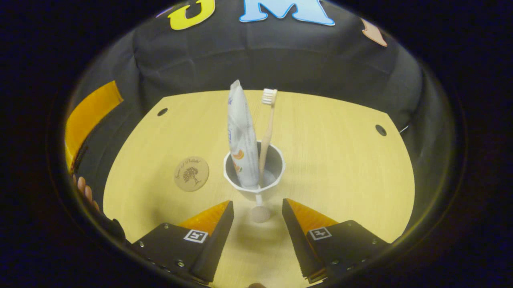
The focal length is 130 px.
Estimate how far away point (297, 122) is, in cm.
33.8
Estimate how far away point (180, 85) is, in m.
0.558
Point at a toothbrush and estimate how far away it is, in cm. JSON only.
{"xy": [269, 93], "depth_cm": 13.1}
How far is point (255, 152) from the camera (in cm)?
15.2
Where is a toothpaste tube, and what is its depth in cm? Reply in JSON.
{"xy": [241, 130], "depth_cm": 13.3}
